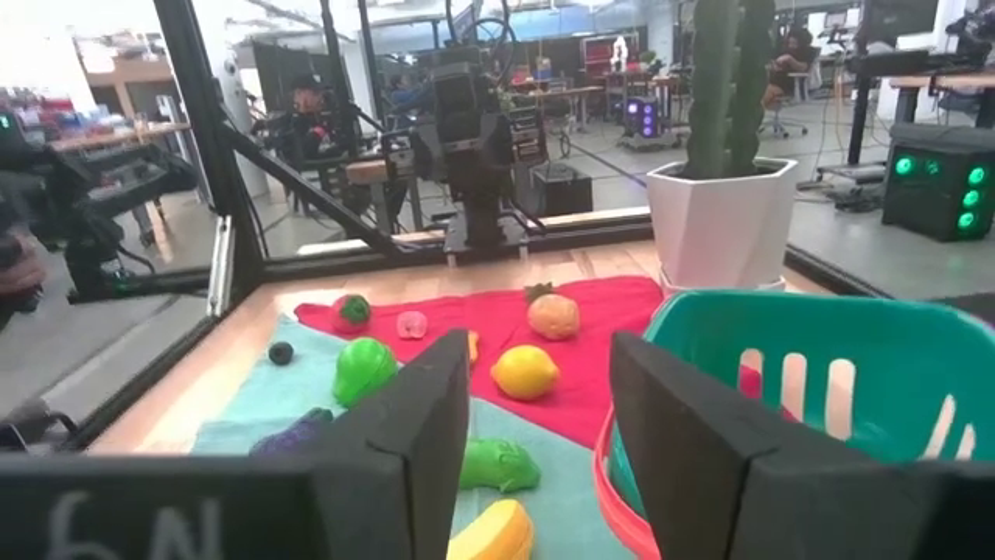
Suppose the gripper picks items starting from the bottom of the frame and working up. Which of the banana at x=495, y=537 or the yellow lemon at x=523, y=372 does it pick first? The banana.
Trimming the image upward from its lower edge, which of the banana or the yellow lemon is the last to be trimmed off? The yellow lemon.
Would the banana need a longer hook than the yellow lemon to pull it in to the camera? No.
